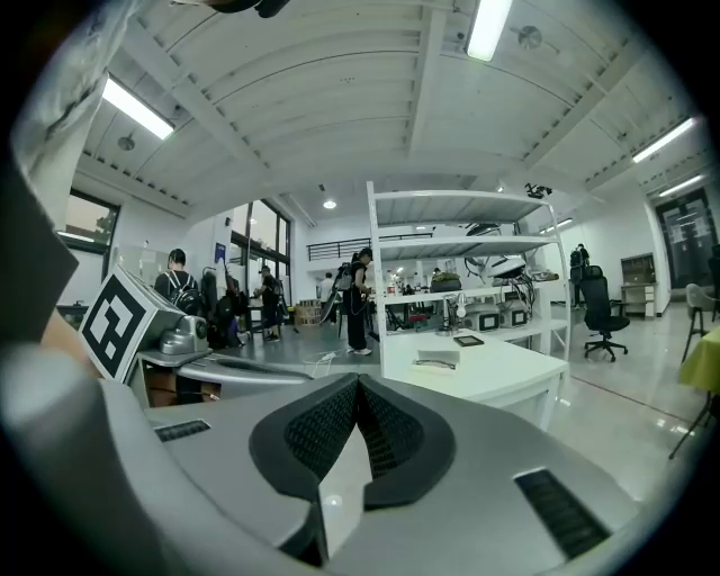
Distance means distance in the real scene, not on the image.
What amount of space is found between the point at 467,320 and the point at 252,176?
2.985m

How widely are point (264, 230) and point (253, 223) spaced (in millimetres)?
533

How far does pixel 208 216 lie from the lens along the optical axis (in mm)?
2175

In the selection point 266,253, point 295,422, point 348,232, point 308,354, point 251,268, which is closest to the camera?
point 295,422

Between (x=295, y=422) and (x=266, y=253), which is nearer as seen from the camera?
(x=295, y=422)

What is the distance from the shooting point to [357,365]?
1.821m

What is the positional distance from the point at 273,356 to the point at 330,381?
2.645 m

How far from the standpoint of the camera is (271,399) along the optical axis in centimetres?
6.2

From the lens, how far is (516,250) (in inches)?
56.04

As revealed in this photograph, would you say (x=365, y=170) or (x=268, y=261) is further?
(x=268, y=261)

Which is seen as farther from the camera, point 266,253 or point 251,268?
point 266,253

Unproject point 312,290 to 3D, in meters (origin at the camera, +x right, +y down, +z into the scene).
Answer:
(-1.778, 0.137, 6.175)

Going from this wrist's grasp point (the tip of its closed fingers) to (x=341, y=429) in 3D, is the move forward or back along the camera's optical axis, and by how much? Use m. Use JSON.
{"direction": "back", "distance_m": 0.030}

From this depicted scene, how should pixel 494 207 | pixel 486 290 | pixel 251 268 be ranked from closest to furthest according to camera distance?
pixel 486 290, pixel 494 207, pixel 251 268

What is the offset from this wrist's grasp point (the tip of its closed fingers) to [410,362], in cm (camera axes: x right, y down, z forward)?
(20.2, 24.2, 51.0)

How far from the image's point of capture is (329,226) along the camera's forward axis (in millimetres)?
6393

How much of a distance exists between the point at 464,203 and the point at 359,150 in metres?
1.409

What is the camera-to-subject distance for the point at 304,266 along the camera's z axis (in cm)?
619.2

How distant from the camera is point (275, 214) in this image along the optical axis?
552.9cm

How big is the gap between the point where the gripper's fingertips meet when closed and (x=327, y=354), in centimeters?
226.5

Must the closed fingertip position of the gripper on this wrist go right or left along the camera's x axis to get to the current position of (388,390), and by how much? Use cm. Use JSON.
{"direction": "right", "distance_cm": 2.2}

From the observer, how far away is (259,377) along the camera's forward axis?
0.105 metres

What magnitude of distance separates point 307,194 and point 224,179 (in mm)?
3807

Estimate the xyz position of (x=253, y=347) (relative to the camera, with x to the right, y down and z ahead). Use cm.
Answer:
(-192.5, 108.6, 269.5)

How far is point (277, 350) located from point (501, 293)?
2981 mm

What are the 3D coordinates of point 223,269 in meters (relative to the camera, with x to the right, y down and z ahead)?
(-2.469, -0.320, 2.581)

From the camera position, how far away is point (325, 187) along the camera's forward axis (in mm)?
4947
